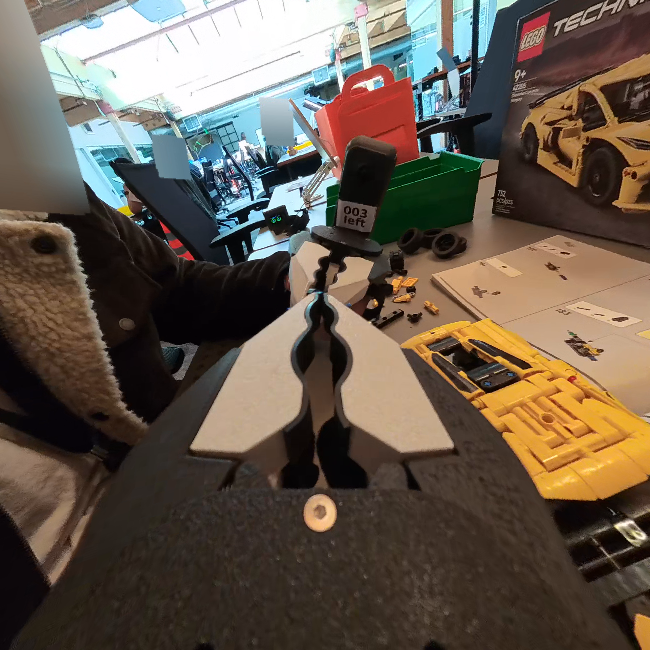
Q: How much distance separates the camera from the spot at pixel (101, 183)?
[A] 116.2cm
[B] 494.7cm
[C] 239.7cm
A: [B]
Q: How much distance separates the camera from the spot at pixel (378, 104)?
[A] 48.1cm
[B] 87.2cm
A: [B]
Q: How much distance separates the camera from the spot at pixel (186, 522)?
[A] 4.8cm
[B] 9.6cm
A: [A]
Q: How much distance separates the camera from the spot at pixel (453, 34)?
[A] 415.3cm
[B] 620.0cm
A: [A]
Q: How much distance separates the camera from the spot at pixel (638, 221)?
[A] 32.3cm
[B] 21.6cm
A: [A]
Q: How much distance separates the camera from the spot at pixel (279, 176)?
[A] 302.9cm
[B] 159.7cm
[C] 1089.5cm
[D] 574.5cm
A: [A]
